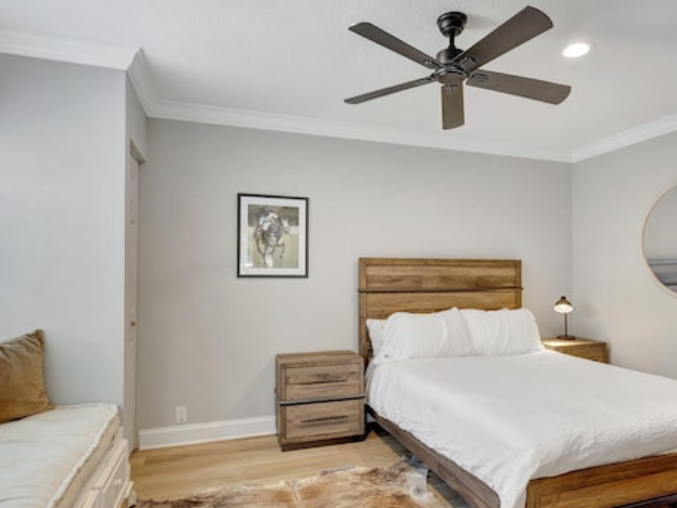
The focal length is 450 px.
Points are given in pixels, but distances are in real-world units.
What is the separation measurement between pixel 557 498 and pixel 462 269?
8.28ft

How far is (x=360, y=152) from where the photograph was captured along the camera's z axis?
401 centimetres

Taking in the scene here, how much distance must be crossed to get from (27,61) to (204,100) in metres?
1.09

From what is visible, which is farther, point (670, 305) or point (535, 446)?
point (670, 305)

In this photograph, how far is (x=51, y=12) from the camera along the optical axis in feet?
8.02

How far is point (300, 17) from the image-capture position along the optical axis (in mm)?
2346

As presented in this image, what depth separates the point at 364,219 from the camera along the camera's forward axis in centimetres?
399

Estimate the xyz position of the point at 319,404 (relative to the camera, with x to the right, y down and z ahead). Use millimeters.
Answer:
(-129, 1147, 3390)

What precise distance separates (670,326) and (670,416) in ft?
6.23

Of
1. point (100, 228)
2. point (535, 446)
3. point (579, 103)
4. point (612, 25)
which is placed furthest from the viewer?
point (579, 103)

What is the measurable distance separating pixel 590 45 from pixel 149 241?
3.23 m

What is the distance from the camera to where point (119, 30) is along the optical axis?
2574 mm

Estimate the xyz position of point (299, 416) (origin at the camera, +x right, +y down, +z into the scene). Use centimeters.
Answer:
(-28, 122, 335)

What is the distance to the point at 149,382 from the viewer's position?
11.5ft

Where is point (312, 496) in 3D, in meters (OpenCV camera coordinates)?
(-0.14, 1.42, 2.60)

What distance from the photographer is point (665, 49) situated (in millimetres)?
2450

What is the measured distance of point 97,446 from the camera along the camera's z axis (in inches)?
86.0

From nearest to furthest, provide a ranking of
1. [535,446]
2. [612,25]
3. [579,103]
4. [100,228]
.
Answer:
[535,446] < [612,25] < [100,228] < [579,103]

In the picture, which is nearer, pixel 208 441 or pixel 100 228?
pixel 100 228

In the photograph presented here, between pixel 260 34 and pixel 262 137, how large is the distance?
130 centimetres

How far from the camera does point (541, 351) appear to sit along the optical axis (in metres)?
3.72

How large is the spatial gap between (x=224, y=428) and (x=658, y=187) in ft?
13.6

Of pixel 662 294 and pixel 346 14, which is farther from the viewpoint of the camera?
pixel 662 294
